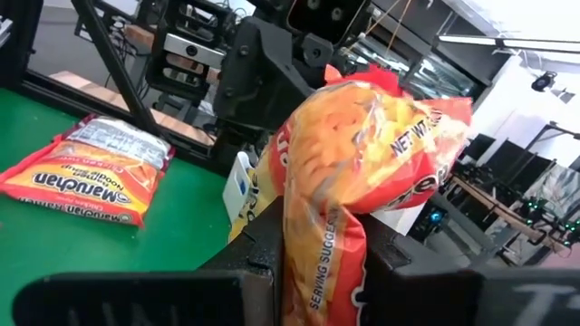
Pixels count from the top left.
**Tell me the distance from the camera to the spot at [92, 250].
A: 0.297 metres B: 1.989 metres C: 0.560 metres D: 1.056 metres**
A

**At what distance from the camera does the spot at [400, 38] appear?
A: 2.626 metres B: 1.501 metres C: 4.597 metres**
C

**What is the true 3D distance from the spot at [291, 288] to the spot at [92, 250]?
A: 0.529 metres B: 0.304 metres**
B

